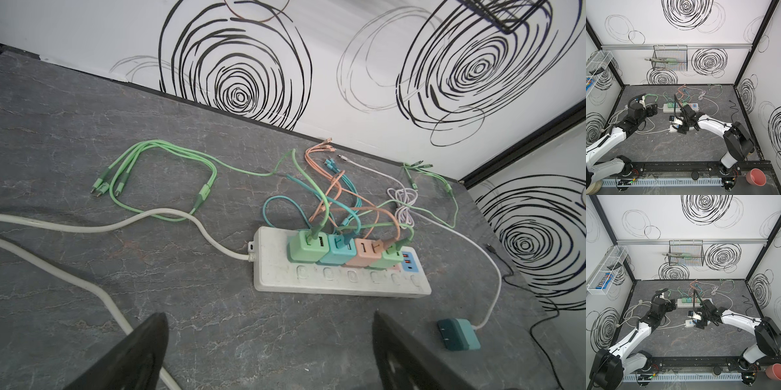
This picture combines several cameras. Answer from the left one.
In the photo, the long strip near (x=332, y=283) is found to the right of the gripper.
